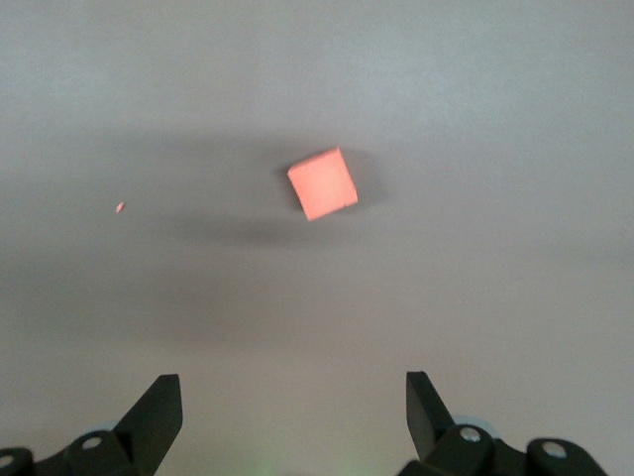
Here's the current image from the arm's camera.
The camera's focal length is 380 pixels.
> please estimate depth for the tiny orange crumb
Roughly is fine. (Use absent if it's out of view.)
about 20 inches
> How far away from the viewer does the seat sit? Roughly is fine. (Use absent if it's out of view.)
absent
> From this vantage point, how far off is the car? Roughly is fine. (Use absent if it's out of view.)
absent
